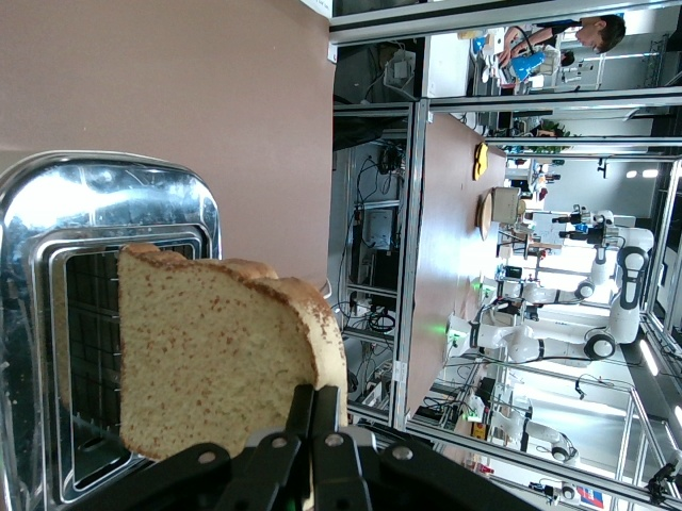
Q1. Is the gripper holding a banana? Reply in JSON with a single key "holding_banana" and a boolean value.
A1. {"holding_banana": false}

Q2. Of the spot at (352, 108) and the spot at (2, 373), which sits deeper in the scene?
A2. the spot at (352, 108)

Q3. What's the as-the-crow-flies distance from the spot at (2, 373) to the bread at pixel (218, 362)? A rough figure will do. Don't use digits.
A3. eleven centimetres

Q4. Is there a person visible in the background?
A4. Yes, a person with dark hair is visible in the background.

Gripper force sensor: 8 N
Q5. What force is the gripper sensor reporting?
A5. The gripper force sensor is reporting 8 N.

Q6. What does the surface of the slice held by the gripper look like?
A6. It is pale and porous with small brown specks scattered across it.

